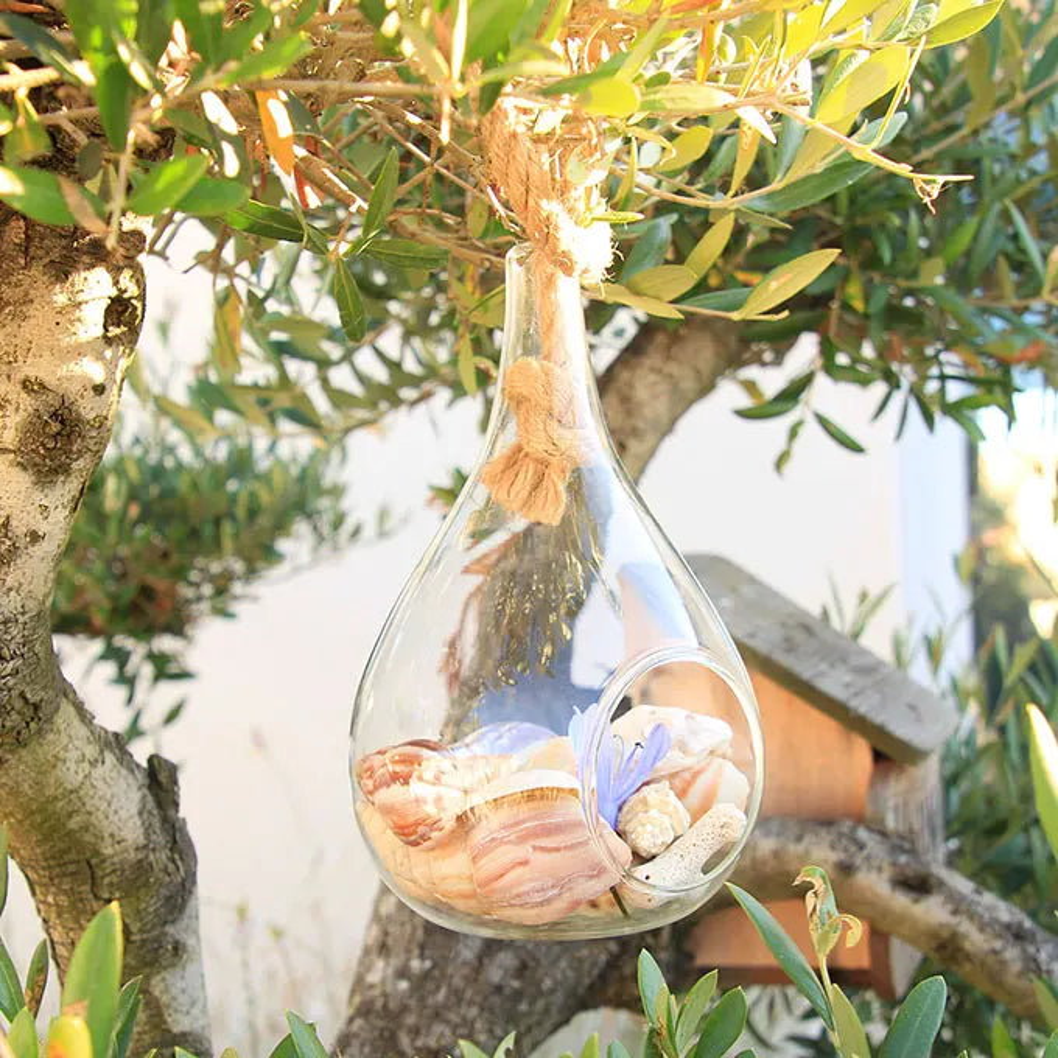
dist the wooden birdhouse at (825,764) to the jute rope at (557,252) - 23.0 inches.
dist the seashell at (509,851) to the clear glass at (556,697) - 2.1 inches.
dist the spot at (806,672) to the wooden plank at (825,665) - 0.7 inches.
